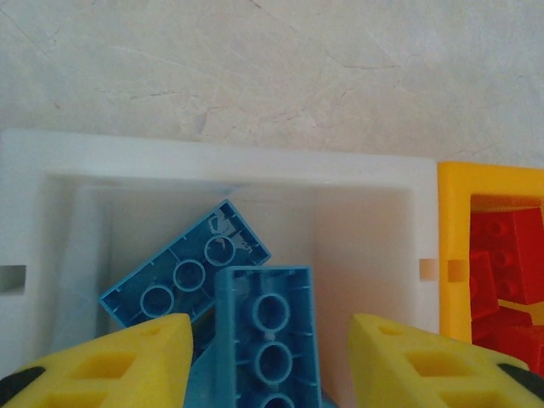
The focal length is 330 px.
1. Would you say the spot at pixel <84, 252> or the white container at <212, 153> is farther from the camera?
The farther one is the spot at pixel <84, 252>.
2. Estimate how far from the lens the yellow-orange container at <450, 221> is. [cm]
Maybe 10.4 cm.
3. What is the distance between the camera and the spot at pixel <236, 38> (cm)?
It's 17.1 cm away.
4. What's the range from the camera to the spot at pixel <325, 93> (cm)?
18.1 cm.
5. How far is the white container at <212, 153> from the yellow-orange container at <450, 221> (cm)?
7.6 cm or so.
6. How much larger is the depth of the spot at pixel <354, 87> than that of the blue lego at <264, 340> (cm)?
It's 8.5 cm deeper.
